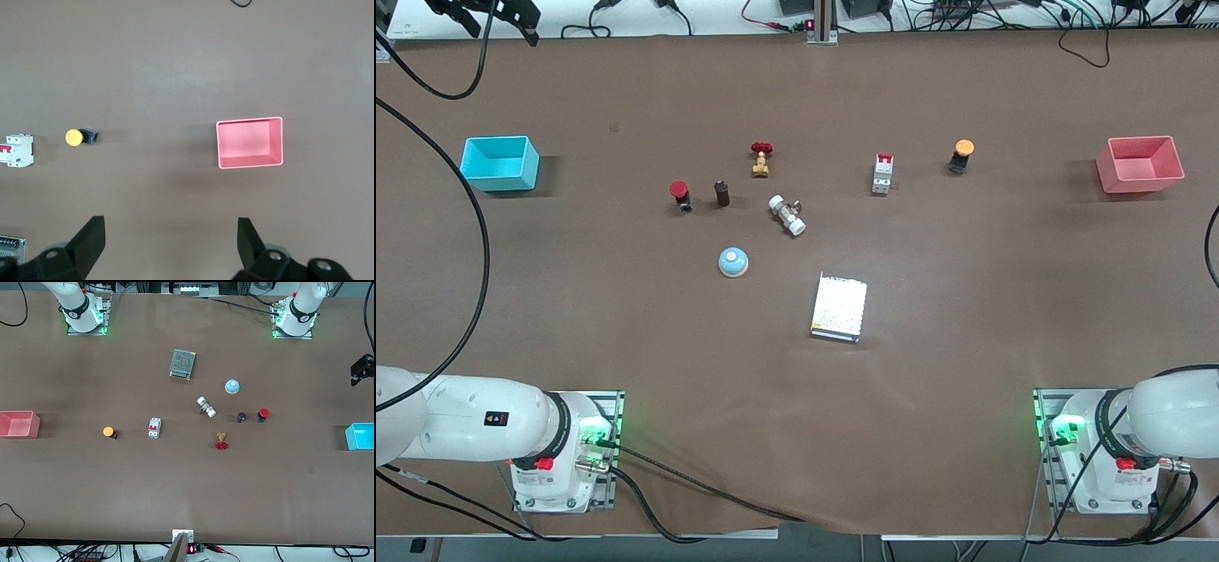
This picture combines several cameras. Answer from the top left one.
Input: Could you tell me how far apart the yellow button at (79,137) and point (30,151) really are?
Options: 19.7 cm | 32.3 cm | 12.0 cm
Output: 19.7 cm
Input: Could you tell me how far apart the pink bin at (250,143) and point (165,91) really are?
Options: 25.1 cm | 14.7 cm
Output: 25.1 cm
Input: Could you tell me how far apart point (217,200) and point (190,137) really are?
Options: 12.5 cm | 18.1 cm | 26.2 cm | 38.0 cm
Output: 18.1 cm
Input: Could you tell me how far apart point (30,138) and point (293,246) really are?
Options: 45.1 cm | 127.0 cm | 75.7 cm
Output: 75.7 cm
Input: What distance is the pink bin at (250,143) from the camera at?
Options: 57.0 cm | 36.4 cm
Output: 57.0 cm
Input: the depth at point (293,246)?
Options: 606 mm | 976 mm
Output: 606 mm
